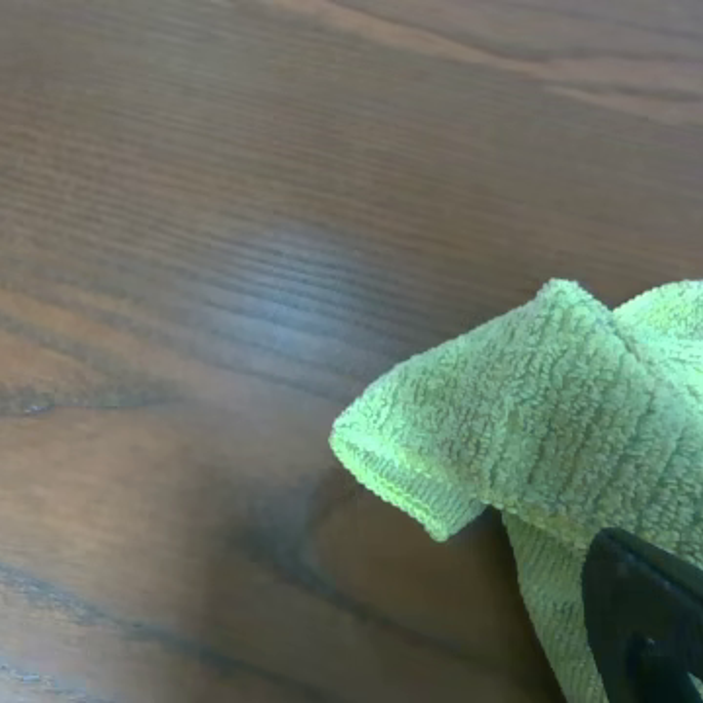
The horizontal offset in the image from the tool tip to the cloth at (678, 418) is 8 centimeters to the right.
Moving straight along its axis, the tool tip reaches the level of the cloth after 4 centimeters.
